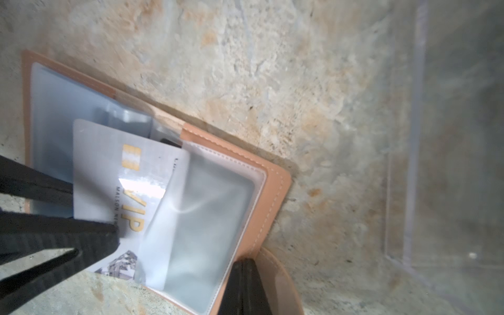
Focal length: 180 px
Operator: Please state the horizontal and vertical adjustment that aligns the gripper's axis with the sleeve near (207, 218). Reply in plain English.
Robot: It's 0.8 inches left and 0.8 inches up in the gripper's frame.
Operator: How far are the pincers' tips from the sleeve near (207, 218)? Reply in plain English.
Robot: The sleeve near (207, 218) is 1.3 inches away.
